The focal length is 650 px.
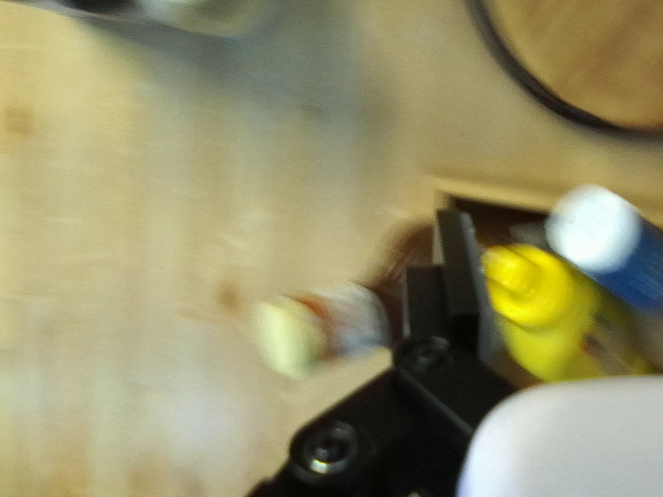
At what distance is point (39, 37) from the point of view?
43.0 centimetres

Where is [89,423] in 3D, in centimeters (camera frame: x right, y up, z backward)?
(-17.3, -12.6, -49.3)

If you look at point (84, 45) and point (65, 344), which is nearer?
point (84, 45)

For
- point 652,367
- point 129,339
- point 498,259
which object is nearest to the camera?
point 498,259

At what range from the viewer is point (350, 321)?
30.9cm

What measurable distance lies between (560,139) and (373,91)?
0.421 feet

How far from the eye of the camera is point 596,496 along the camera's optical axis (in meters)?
0.074

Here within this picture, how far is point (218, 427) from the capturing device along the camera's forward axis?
1.598 feet

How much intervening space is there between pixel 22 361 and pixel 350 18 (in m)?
0.330

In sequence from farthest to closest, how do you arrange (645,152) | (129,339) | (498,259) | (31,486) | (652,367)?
1. (31,486)
2. (129,339)
3. (645,152)
4. (652,367)
5. (498,259)

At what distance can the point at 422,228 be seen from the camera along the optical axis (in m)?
0.353

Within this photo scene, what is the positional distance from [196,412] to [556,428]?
43.1cm

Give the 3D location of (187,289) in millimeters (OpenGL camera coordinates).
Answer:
(-99, -28, -464)

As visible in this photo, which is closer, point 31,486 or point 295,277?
point 295,277

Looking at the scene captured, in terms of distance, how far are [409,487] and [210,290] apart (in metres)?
0.361

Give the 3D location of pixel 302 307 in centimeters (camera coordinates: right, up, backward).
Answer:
(-1.3, -2.8, -31.1)

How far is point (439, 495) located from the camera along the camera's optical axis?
11.5 centimetres

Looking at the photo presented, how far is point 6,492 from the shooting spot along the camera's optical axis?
1.674 feet

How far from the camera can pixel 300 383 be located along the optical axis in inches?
18.66

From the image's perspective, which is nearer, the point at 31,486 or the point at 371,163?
the point at 371,163

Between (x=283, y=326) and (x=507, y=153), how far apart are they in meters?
0.212

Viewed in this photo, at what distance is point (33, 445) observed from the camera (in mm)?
500

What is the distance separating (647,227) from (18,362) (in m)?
0.424
